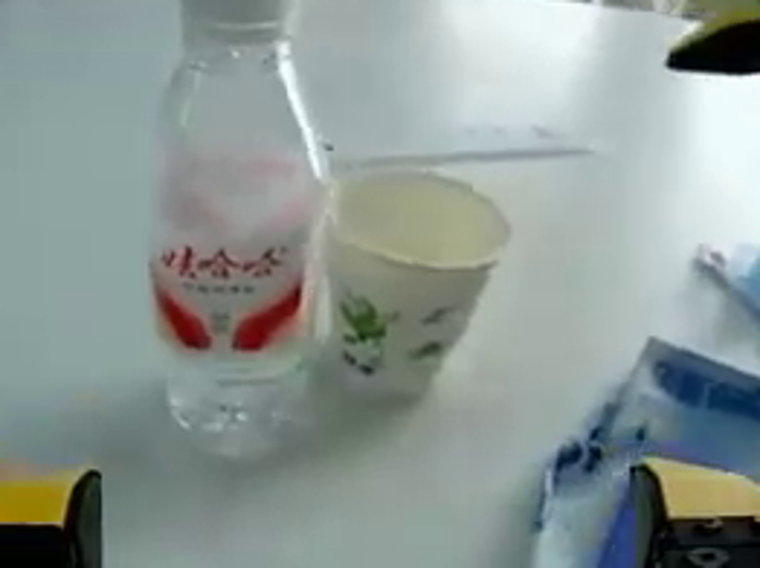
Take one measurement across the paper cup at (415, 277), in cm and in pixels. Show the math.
Real span: about 9.4 cm
Edge pixels: (410, 391), (421, 171)
Span in the image = sqrt((421 - 410)^2 + (391 - 171)^2) = 220 px
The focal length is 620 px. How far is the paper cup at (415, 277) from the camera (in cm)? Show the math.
Depth = focal length * real span / span in the image = 620 * 9.4 / 220 = 26.5 cm
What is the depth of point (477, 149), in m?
0.48
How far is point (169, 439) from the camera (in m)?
0.23
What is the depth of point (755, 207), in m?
0.46
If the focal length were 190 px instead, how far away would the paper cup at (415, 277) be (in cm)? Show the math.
Depth = focal length * real span / span in the image = 190 * 9.4 / 220 = 8.1 cm
